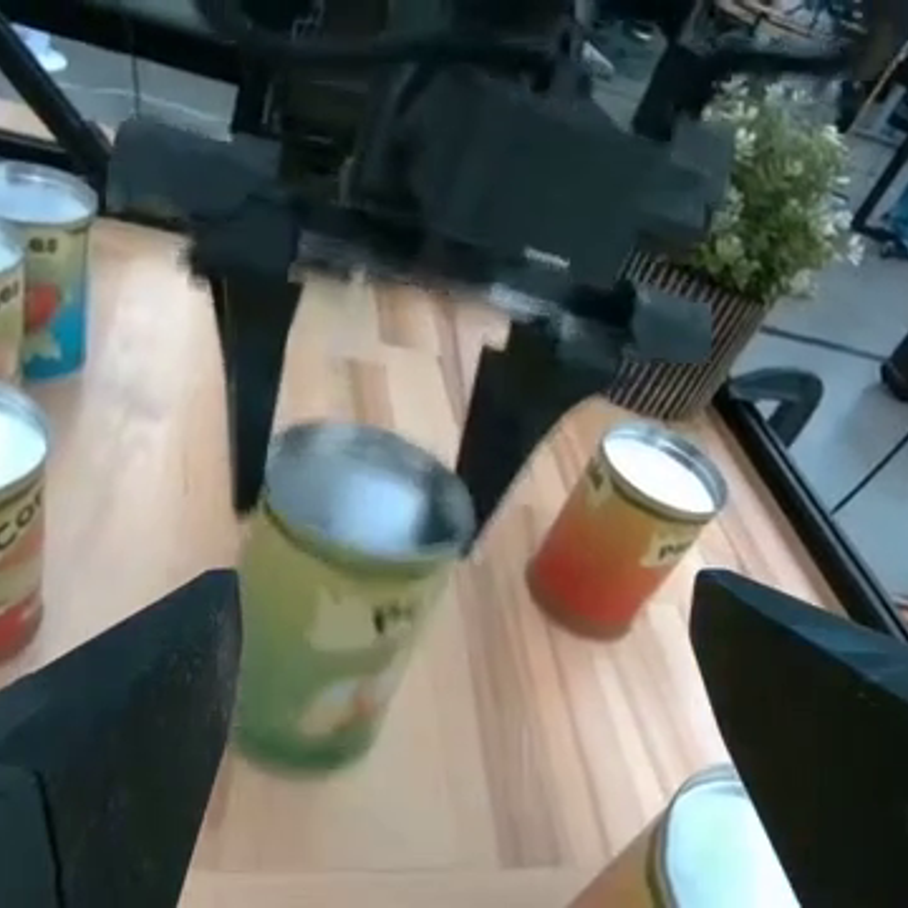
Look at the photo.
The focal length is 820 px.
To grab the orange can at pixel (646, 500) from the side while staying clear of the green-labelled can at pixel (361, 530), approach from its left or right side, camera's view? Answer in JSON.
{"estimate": "right"}

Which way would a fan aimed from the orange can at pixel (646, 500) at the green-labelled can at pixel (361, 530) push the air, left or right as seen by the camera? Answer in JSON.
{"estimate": "left"}

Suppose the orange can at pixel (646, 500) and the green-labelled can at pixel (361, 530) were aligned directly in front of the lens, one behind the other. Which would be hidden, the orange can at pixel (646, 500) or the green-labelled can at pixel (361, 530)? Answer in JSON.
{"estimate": "the orange can"}

